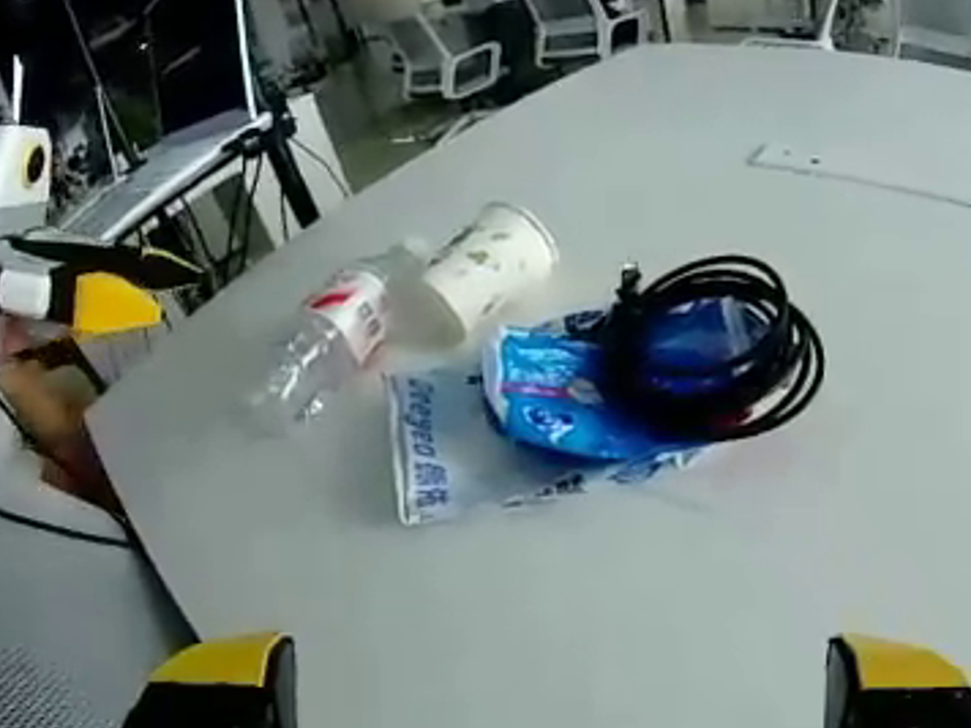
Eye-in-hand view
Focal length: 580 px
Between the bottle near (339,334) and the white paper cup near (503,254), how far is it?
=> Approximately 0.114 meters
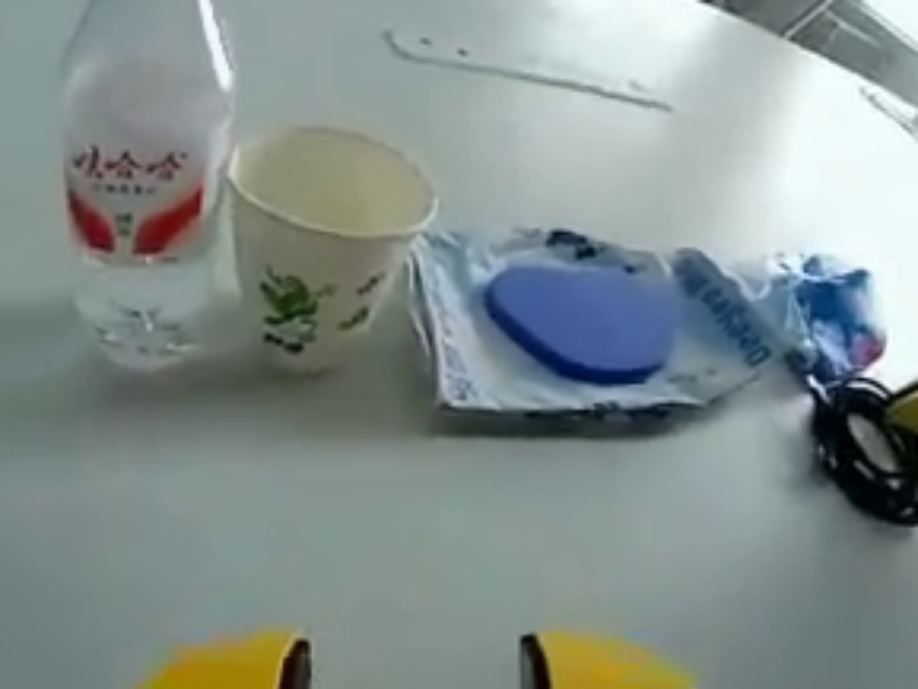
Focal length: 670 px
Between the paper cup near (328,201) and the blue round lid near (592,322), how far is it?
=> Approximately 0.144 meters
